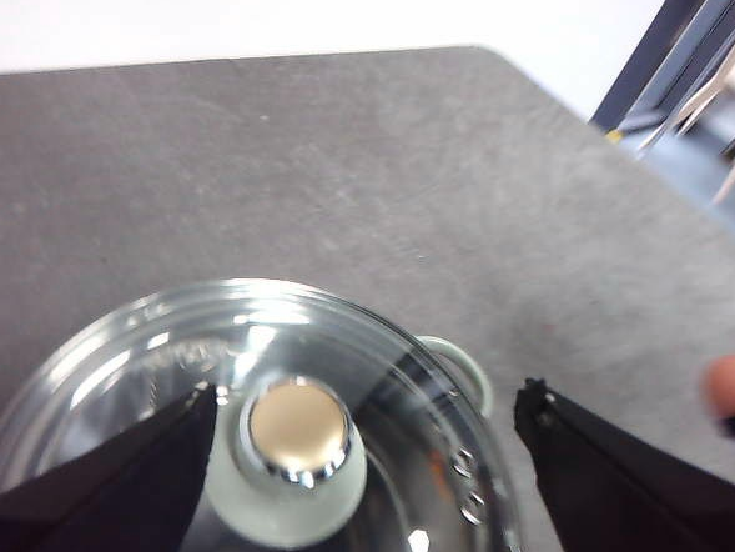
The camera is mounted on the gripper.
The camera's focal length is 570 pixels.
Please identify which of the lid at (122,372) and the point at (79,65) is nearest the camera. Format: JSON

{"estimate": "lid at (122,372)"}

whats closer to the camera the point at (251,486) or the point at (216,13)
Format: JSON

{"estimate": "point at (251,486)"}

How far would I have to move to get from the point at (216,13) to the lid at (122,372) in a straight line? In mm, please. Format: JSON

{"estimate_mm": 570}

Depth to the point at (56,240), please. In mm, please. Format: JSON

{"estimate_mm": 484}

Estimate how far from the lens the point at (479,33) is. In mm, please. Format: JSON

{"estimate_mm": 1049}

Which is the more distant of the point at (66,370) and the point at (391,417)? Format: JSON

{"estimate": "point at (391,417)"}

